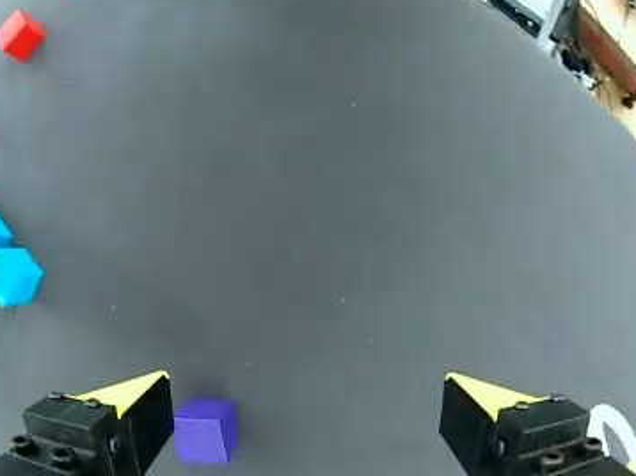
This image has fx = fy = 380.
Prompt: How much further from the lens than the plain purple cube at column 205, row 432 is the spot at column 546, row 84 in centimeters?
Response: 2.8 centimetres

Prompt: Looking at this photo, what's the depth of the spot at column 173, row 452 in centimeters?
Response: 21.1 centimetres

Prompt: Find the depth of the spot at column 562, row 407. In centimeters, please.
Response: 6.9 centimetres

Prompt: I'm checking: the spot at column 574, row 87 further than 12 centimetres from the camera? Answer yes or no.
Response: yes

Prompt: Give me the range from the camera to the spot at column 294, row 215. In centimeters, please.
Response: 21.3 centimetres

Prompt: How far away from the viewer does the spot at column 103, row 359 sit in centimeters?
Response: 21.4 centimetres

